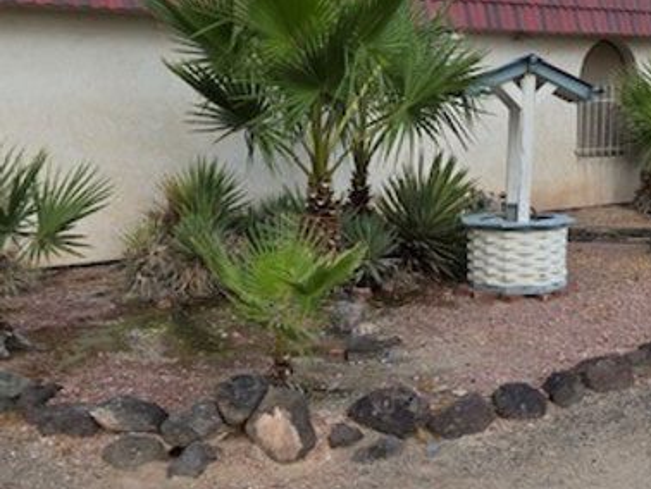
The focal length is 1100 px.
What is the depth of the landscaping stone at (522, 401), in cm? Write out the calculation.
Endpoints: (491, 401), (548, 401)
True size ≈ 32.6 cm
Apparent size = 548 - 491 = 57 px
Distance = focal length * true size / apparent size = 1100 * 32.6 / 57 = 629.1 cm
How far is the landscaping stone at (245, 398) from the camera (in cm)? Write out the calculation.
Endpoints: (257, 373), (228, 426)
True size ≈ 31.8 cm
Apparent size = sqrt((257 - 228)^2 + (426 - 373)^2) = 60 px
Distance = focal length * true size / apparent size = 1100 * 31.8 / 60 = 583.0 cm
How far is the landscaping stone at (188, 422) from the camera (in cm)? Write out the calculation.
Endpoints: (161, 438), (220, 414)
True size ≈ 32.4 cm
Apparent size = sqrt((220 - 161)^2 + (438 - 414)^2) = 64 px
Distance = focal length * true size / apparent size = 1100 * 32.4 / 64 = 556.9 cm
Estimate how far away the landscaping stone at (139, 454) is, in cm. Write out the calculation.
Endpoints: (102, 453), (167, 453)
True size ≈ 32.5 cm
Apparent size = 167 - 102 = 65 px
Distance = focal length * true size / apparent size = 1100 * 32.5 / 65 = 550.0 cm
